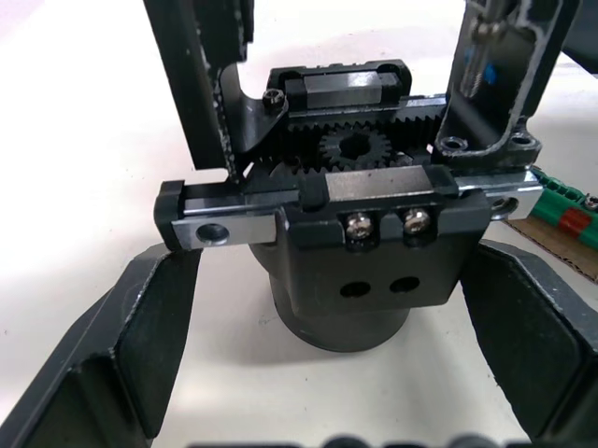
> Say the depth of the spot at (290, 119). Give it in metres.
0.087 m
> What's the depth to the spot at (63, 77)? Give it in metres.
0.243 m
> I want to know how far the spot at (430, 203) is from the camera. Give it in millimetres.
64 mm
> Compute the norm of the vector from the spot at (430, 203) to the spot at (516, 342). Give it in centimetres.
3.5 cm
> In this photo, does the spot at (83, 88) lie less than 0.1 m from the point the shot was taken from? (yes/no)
no
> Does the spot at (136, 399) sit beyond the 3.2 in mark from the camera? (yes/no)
no
